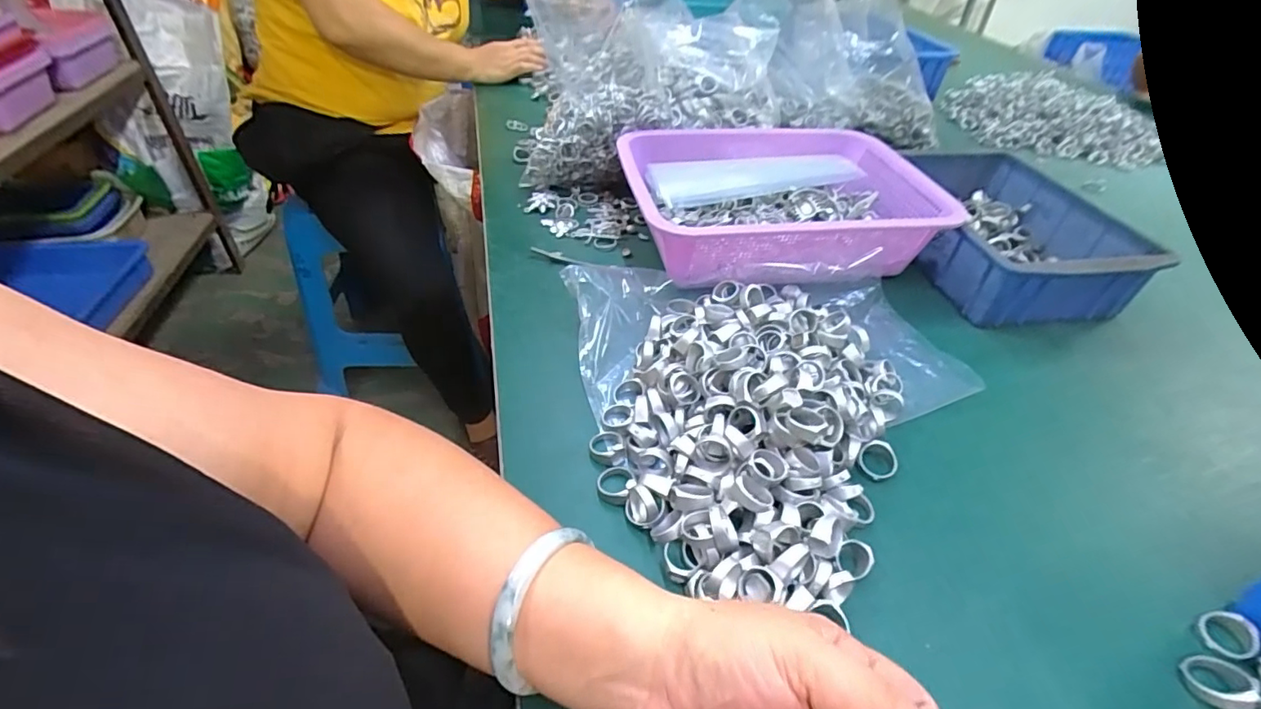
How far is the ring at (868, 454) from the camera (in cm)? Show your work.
Opposite edges: (855, 461), (898, 461)
True size ≈ 3.0 cm
Size in the image = 898 - 855 = 43 px
Focal length ≈ 550 px
Distance from the camera = focal length · true size / size in the image = 550 · 3.0 / 43 = 38.4 cm
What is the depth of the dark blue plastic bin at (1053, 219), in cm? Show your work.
Opposite edges: (917, 265), (1174, 252)
True size ≈ 27.0 cm
Size in the image = √((1174 - 917)² + (265 - 252)²) = 257 px
Distance from the camera = focal length · true size / size in the image = 550 · 27.0 / 257 = 57.8 cm
